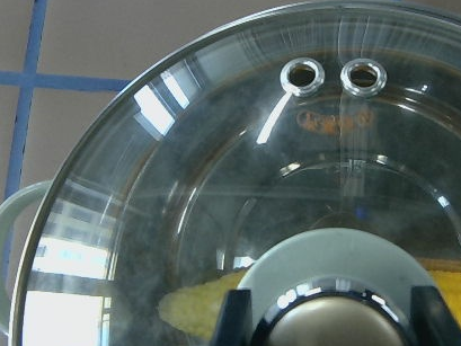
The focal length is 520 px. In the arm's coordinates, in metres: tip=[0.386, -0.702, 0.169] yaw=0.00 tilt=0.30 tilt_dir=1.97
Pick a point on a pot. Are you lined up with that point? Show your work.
Pot: pixel (399, 123)
Going straight down, the gripper lands at: (330, 316)
Error right in the picture ≈ 0.028 m
Error up in the picture ≈ 0.069 m
Picture right, in the arm's axes = (cos(yaw), sin(yaw)) = (cos(0.00), sin(0.00)) = (1.000, 0.000)
Picture up, in the arm's axes = (-sin(yaw), cos(yaw)) = (0.000, 1.000)
Move = error right × picture right + error up × picture up = 0.028 × (1.000, 0.000) + 0.069 × (0.000, 1.000) = (0.028, 0.069) m
Goal = tip + move = (0.386, -0.702) + (0.028, 0.069) = (0.414, -0.633) m
Distance to move = √(0.028² + 0.069²) = 0.074 m
Lined up (within 0.02 m)? 0.074 ≥ 0.02, so no
